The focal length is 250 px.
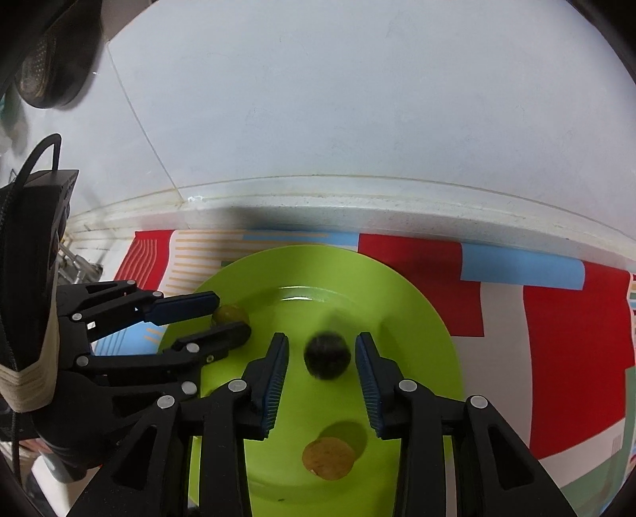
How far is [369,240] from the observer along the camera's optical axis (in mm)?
189

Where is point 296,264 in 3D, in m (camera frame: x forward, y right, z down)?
(0.185, -0.019, -0.007)

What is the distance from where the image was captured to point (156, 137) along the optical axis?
15.6 cm

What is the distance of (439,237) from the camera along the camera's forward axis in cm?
17.8

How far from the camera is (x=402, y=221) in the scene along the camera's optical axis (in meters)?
0.177

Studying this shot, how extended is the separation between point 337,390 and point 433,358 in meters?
0.063

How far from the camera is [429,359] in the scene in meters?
0.132

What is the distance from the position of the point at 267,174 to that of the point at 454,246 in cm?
16.0

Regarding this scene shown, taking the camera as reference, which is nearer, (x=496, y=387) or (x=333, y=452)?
(x=333, y=452)

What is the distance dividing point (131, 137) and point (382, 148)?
0.747ft

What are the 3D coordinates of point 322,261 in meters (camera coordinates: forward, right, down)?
(0.182, 0.000, -0.009)

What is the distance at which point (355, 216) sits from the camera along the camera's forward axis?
0.603ft

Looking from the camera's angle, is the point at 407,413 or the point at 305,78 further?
the point at 305,78

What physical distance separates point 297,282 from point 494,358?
0.159 metres

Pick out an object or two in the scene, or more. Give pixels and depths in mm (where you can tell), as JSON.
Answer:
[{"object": "cloth", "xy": [549, 318]}, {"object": "olive-green fruit", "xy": [229, 314], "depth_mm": 159}, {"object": "green plate", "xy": [421, 318], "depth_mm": 146}, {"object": "white wall", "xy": [358, 100], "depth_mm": 120}, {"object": "yellow-brown fruit", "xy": [329, 458], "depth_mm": 100}, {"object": "dark round fruit", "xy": [327, 356]}]

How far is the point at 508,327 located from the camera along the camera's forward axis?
0.478ft

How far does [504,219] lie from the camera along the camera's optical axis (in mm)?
150
